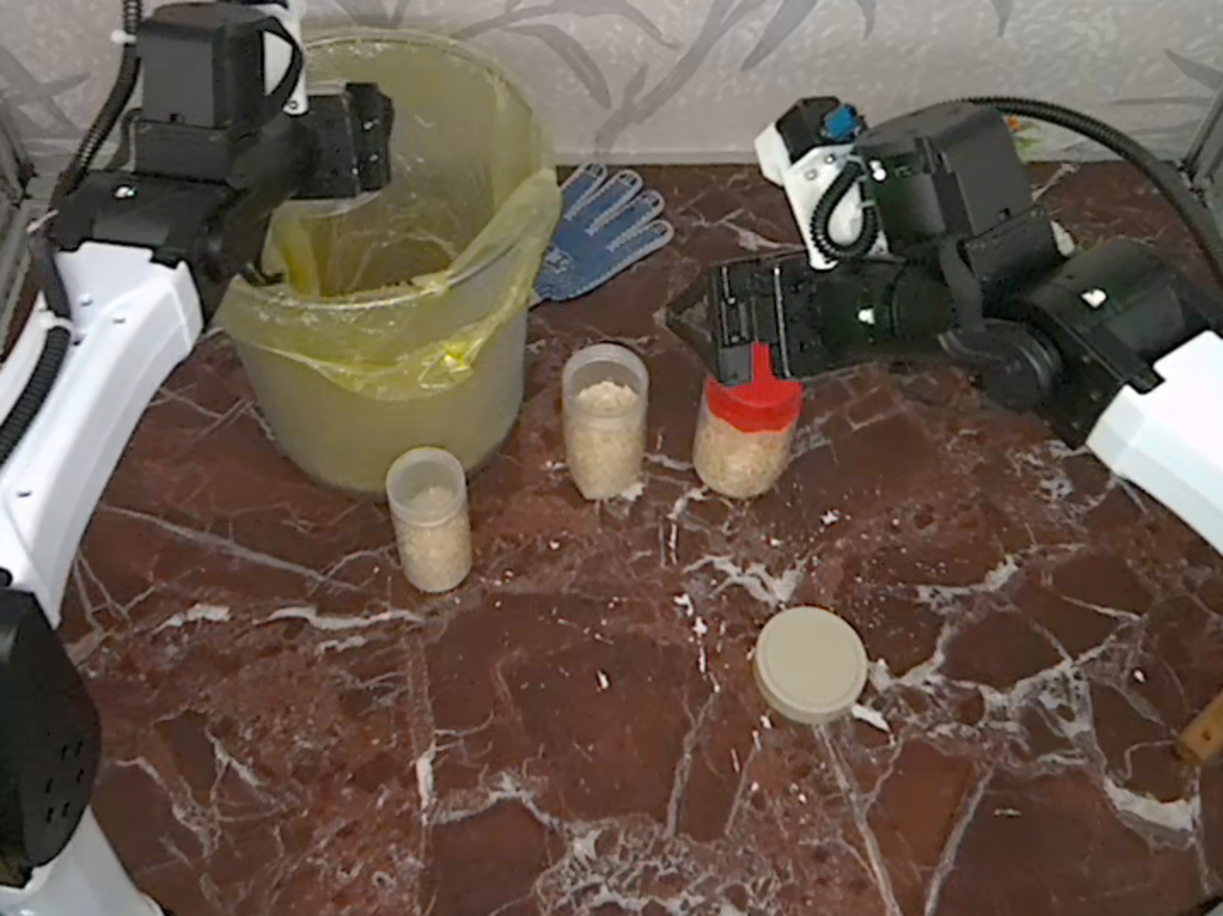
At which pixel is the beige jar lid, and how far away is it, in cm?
(811, 664), 89.6 cm
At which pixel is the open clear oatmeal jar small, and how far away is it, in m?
(432, 515), 0.874 m
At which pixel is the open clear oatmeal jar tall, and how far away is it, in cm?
(604, 384), 97.9 cm
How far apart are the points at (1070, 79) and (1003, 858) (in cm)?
71.8
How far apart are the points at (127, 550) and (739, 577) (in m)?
0.47
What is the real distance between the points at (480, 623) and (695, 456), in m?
0.21
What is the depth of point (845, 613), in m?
0.93
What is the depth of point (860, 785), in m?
0.86
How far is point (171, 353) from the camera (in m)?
0.59
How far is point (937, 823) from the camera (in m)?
0.84
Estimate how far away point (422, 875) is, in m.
0.82
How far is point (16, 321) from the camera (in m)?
1.12
